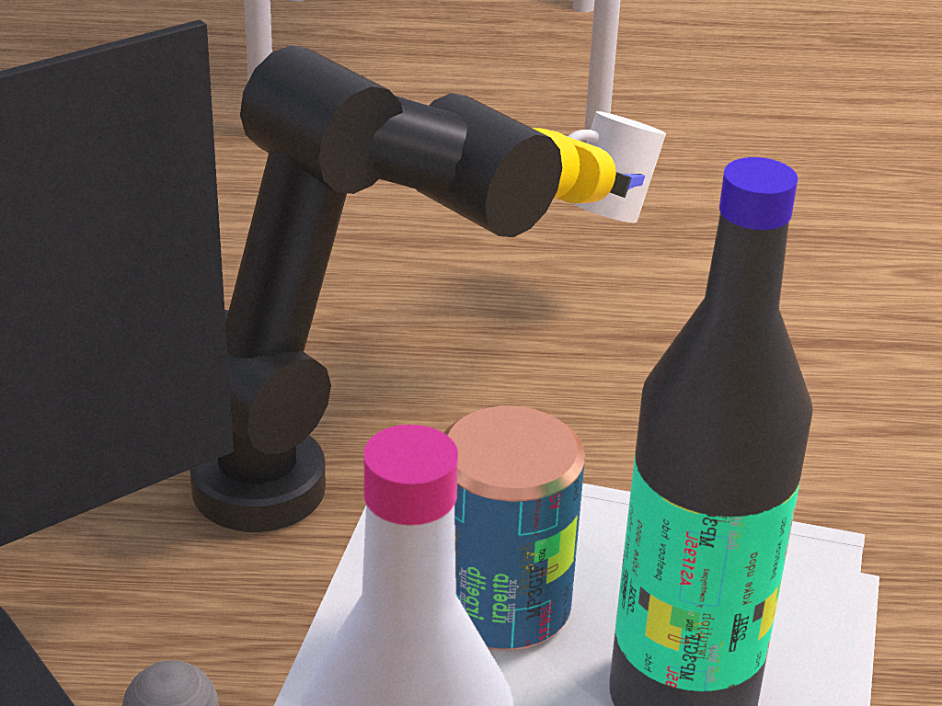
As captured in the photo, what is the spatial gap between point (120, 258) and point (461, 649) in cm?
60.7

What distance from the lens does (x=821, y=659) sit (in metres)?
0.888

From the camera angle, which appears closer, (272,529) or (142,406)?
(142,406)

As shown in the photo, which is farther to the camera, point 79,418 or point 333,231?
point 333,231

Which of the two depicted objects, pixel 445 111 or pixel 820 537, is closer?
pixel 820 537

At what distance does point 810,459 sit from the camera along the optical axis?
148.5 cm

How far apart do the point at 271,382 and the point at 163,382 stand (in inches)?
5.19

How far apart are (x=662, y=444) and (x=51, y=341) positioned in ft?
1.692

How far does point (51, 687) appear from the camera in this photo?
1.225 meters

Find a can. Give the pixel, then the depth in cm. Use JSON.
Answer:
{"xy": [516, 522], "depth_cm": 83.0}

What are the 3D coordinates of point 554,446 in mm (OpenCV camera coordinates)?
(42, 47, 850)

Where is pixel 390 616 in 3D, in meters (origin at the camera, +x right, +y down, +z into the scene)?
(-0.026, 0.087, 0.559)

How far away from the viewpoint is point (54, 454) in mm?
1160

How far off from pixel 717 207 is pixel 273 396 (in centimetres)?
69.7

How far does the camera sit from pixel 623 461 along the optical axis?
147.4 centimetres

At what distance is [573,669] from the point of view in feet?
2.874

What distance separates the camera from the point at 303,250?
4.227 feet

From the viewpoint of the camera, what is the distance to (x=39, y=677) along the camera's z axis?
4.042 feet
